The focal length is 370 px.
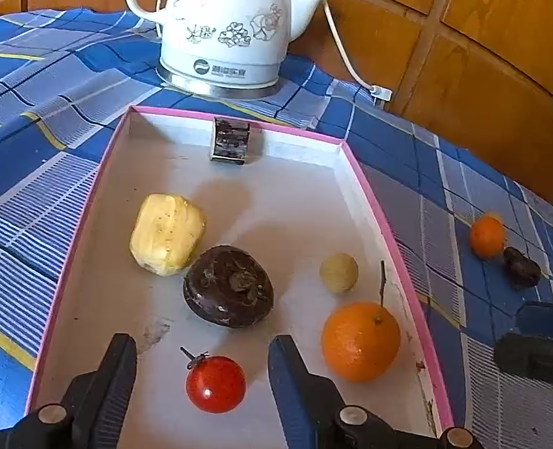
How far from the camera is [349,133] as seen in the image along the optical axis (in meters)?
0.401

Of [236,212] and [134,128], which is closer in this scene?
[236,212]

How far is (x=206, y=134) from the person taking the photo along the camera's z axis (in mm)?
298

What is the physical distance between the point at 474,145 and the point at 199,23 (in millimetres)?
466

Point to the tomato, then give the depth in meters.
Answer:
(216, 384), 0.139 meters

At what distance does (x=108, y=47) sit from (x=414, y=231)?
1.372ft

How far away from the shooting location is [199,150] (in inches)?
11.70

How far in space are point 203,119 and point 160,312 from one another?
0.565 feet

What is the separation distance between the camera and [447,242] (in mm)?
326

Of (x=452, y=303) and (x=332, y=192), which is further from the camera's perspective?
(x=332, y=192)

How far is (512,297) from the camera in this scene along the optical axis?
30.5 cm

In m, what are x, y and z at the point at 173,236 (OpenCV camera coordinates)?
(-0.054, 0.006, 0.190)

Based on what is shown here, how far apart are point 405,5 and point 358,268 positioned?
1.421ft

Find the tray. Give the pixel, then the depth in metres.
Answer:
(294, 202), 0.282 metres

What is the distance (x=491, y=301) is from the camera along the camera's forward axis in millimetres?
288

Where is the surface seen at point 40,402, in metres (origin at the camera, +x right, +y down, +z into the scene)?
(-0.088, 0.070, 0.110)

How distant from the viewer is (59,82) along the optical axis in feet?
1.090

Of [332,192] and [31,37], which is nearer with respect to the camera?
[332,192]

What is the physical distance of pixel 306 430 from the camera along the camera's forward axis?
75 mm
